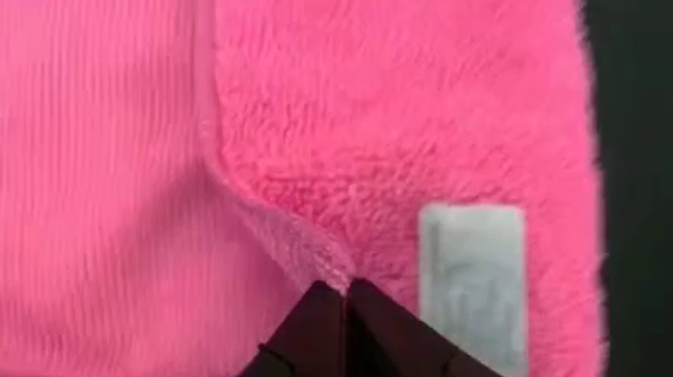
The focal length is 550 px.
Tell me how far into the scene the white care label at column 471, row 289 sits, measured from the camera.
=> 115 millimeters
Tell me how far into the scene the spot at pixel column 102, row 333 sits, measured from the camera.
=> 117 millimeters
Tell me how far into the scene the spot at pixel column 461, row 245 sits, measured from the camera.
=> 117 millimeters
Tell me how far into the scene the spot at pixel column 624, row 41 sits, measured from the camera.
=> 137 millimeters
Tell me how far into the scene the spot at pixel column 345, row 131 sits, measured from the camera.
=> 124 millimeters
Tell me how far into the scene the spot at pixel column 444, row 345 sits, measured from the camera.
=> 76 millimeters
